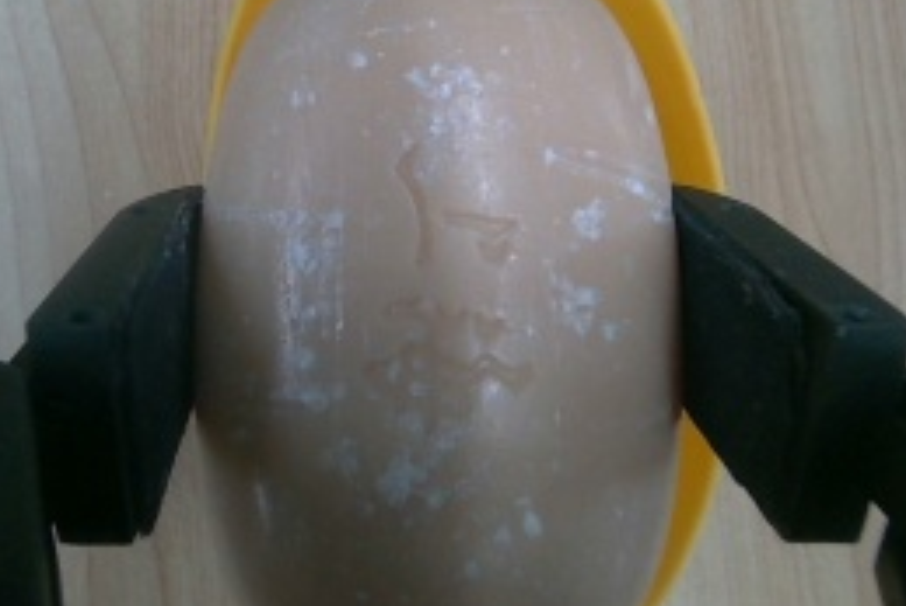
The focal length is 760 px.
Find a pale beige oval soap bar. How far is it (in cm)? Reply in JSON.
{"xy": [439, 404], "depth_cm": 6.7}
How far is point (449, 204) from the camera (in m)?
0.070
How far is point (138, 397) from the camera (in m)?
0.067
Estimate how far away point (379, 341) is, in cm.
6.8
